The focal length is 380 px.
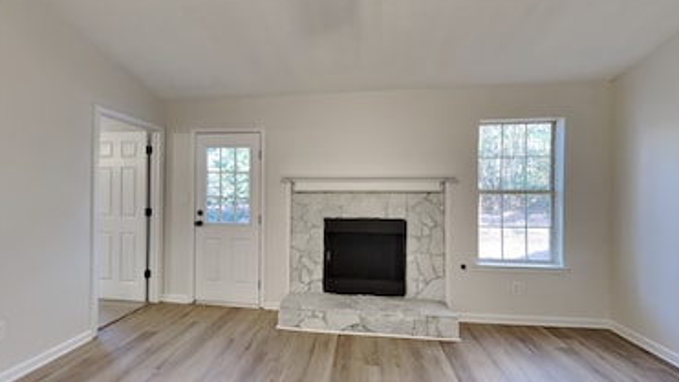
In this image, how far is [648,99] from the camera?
330 cm

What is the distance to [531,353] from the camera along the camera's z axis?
10.2 ft

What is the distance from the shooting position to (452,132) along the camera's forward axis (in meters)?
3.93

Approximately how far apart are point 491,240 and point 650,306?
1330 millimetres

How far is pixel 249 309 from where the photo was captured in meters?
4.03

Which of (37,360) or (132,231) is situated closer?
(37,360)

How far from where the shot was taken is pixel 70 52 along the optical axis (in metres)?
2.91

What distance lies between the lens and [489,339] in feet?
11.1

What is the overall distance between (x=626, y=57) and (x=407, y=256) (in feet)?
8.50

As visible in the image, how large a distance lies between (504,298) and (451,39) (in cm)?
253

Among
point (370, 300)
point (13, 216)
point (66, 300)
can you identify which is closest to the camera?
point (13, 216)

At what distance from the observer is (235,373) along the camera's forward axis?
2.59 m

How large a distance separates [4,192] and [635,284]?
5.01 m

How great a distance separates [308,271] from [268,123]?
1685 millimetres

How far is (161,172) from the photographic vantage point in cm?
416

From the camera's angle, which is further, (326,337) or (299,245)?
(299,245)

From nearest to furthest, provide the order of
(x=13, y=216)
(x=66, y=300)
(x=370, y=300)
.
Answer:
(x=13, y=216) < (x=66, y=300) < (x=370, y=300)

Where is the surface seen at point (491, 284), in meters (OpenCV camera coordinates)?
(1.51, 0.95, 3.84)

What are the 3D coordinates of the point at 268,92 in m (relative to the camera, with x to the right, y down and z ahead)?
(-0.80, -1.06, 4.06)

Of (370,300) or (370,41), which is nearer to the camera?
(370,41)

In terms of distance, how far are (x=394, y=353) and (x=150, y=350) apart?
1.96 meters

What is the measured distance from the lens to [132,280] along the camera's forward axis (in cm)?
412

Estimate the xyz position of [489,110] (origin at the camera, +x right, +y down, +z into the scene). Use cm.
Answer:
(149, -81, 390)
